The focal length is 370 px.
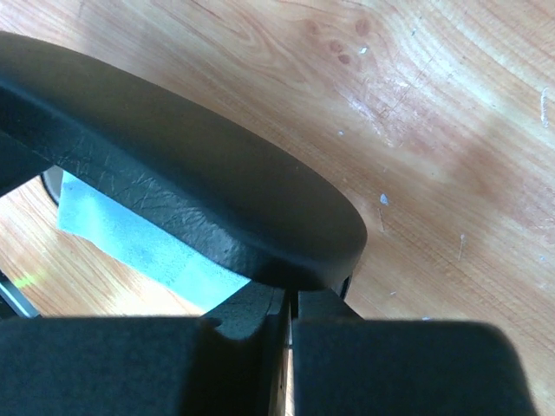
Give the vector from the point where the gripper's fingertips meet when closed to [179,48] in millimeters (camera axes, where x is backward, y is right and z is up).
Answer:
(-12, -48, 86)

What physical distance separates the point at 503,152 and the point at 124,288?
209mm

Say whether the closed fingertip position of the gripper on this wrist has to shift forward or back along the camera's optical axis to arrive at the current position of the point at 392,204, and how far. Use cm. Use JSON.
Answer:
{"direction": "back", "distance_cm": 1.9}

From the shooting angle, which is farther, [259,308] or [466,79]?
[466,79]

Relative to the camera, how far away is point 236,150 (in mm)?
105

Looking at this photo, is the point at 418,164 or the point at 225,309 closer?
the point at 225,309

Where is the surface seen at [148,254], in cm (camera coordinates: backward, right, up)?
(-17.3, -5.7, -2.1)

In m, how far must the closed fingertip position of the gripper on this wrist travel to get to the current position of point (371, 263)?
0.03

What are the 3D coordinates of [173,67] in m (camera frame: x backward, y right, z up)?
(-0.166, -0.045, 0.061)

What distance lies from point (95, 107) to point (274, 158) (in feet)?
0.16

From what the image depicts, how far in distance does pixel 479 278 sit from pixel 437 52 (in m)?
0.07

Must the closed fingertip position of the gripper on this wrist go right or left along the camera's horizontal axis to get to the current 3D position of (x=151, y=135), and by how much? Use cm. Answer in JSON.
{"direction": "left", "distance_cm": 3.8}

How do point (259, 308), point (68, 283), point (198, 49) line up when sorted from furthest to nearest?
point (68, 283)
point (198, 49)
point (259, 308)

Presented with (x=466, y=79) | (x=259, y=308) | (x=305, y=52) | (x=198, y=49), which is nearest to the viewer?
(x=259, y=308)

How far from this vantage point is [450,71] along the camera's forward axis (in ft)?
0.36

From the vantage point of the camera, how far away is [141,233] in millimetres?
170

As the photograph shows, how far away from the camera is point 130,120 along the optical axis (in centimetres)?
9.7

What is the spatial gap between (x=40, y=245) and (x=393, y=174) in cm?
24.7

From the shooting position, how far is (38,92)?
0.10m

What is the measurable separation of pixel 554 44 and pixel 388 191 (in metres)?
0.06

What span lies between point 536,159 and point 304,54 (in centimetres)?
8.3

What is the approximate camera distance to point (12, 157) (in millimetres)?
158

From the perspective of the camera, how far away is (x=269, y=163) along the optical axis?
10.7cm

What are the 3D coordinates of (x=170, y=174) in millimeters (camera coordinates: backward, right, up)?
(-90, -25, 8)

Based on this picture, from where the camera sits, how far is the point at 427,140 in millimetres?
118

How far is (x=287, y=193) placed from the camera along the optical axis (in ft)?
0.33
